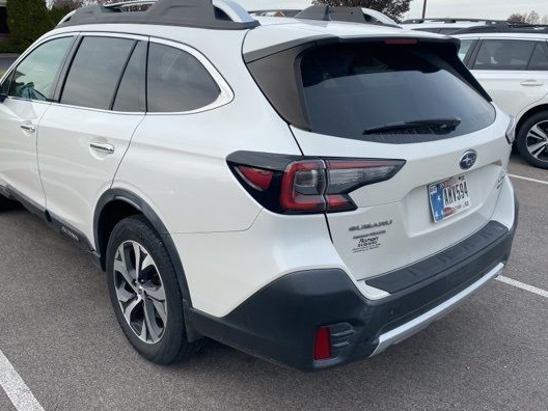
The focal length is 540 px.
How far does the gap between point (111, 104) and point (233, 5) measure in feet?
2.93

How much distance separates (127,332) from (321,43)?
1884mm

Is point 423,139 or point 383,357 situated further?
point 383,357

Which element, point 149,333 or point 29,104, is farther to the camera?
point 29,104

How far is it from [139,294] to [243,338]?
32.3 inches

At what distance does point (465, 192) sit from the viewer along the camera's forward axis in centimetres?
265

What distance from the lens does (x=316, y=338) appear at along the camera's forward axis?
6.96 feet

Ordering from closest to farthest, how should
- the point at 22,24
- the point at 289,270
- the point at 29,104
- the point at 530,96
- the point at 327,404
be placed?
the point at 289,270
the point at 327,404
the point at 29,104
the point at 530,96
the point at 22,24

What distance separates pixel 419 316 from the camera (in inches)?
93.9

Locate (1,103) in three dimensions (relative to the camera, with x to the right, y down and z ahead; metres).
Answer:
(-2.18, -0.82, 4.20)

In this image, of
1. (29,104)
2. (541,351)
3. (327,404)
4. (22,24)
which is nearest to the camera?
(327,404)

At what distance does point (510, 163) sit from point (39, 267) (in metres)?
6.40

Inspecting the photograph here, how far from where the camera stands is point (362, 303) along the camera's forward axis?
212cm

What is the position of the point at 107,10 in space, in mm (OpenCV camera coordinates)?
(-1102, -1288, 3480)

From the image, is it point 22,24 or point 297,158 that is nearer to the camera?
point 297,158

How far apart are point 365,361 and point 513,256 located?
2.06 meters

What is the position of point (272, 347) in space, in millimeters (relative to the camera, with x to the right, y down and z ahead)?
(-7, 573, 2194)

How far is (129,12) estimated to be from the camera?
3.20 metres

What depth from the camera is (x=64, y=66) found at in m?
3.49

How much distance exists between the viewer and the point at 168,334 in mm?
2650

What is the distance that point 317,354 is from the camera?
2158mm

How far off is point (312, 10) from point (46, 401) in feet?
9.37

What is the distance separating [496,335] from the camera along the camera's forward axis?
3.29 meters
